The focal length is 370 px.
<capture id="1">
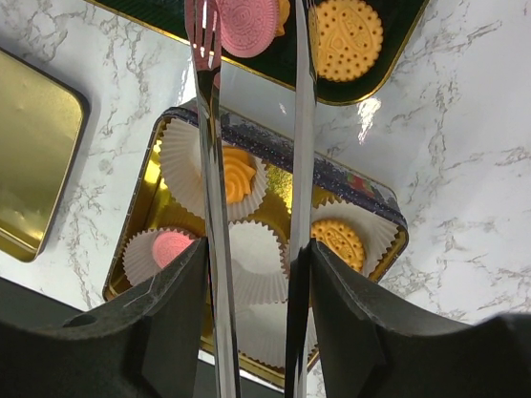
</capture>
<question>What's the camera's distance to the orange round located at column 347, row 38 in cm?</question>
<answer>22.0</answer>
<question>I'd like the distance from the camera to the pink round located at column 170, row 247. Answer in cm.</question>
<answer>30.7</answer>
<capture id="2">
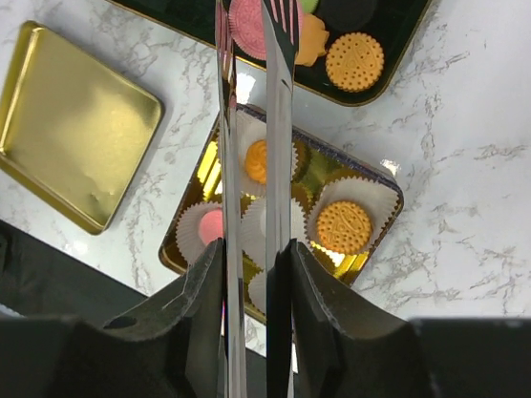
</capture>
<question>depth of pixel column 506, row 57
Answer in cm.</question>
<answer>30.1</answer>
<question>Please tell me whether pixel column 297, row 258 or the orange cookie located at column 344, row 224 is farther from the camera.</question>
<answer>orange cookie located at column 344, row 224</answer>
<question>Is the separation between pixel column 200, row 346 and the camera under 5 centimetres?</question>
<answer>No</answer>
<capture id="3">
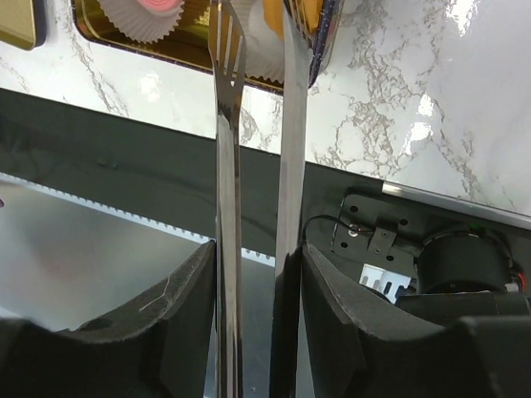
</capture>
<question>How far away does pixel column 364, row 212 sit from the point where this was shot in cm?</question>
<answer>31.1</answer>
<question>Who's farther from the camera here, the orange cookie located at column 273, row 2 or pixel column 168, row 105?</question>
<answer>pixel column 168, row 105</answer>
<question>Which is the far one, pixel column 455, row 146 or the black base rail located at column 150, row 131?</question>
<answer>black base rail located at column 150, row 131</answer>
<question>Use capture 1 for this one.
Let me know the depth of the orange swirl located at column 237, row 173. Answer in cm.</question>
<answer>25.9</answer>
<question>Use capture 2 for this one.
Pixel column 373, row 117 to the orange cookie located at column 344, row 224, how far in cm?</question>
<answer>9.9</answer>
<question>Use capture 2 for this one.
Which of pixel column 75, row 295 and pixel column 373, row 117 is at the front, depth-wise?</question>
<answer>pixel column 373, row 117</answer>
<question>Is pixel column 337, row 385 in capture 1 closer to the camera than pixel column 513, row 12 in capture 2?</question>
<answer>Yes</answer>
